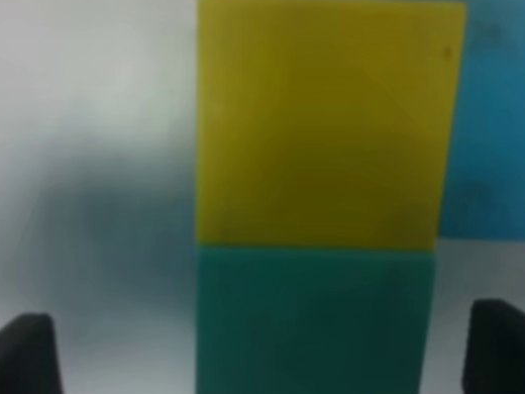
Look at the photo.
The move that takes the tool tip to the scattered blocks at (318, 210), in its own frame, is 1.2 centimetres to the right, 2.9 centimetres up and 0.5 centimetres back.
To center on the teal cube at (313, 338), the arm must translate right.
